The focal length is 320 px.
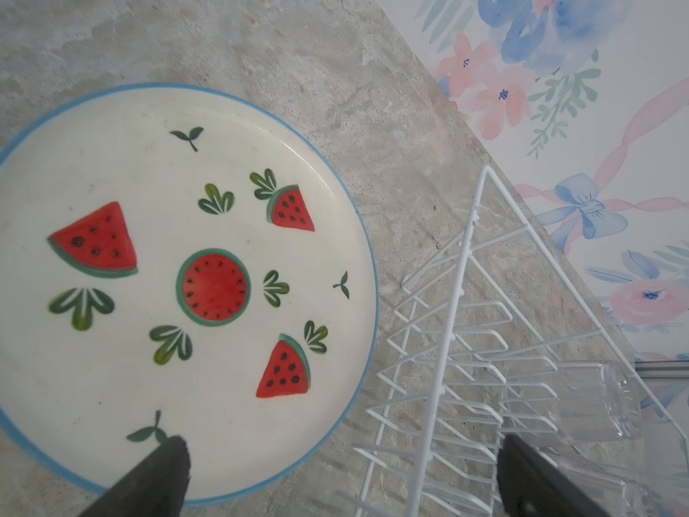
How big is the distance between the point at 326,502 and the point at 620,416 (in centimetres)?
25.9

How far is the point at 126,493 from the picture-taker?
0.068 metres

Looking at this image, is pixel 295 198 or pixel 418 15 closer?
pixel 295 198

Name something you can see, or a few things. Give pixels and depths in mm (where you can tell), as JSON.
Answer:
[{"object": "white wire dish rack", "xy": [452, 293]}, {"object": "watermelon plate", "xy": [167, 293], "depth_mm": 164}]

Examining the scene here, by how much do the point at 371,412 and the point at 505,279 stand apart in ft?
1.016

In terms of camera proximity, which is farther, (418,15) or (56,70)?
(418,15)

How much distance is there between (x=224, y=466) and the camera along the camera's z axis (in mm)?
156

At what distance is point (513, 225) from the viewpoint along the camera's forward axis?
50.2 centimetres

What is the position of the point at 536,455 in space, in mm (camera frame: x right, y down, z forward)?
(49, 47, 80)

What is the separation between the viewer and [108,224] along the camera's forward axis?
0.156 m

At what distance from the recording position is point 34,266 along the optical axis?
13.5cm

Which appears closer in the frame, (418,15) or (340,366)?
(340,366)

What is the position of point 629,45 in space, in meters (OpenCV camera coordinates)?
(0.325, -0.226, 0.371)

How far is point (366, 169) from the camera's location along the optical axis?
322mm

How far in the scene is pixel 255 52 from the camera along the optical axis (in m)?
0.273

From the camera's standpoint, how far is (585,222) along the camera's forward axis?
549mm

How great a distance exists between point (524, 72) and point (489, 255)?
225mm

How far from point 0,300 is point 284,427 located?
0.138m
